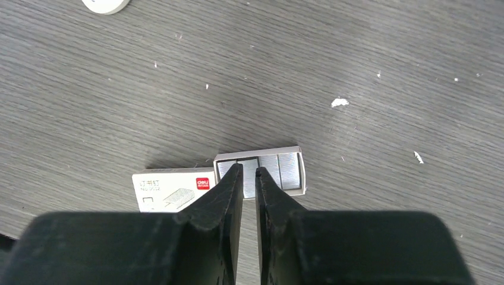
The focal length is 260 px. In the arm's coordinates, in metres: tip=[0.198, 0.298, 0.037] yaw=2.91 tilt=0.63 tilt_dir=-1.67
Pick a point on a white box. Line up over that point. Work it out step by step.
White box: at (169, 188)
Where the gripper would land: (250, 165)
Offset right in the picture ≈ -0.053 m
Offset up in the picture ≈ -0.018 m
Picture right, in the arm's axes = (cos(yaw), sin(yaw)) = (cos(2.91), sin(2.91)) = (-0.973, 0.230)
Picture up, in the arm's axes = (-sin(yaw), cos(yaw)) = (-0.230, -0.973)
Move = offset right × picture right + offset up × picture up = -0.053 × (-0.973, 0.230) + (-0.018) × (-0.230, -0.973) = (0.056, 0.005) m
Goal = tip + move = (0.198, 0.298) + (0.056, 0.005) = (0.254, 0.303) m
Distance to move = √(0.056² + 0.005²) = 0.056 m
Lined up before moving (within 0.02 m)? 0.056 ≥ 0.02, so no
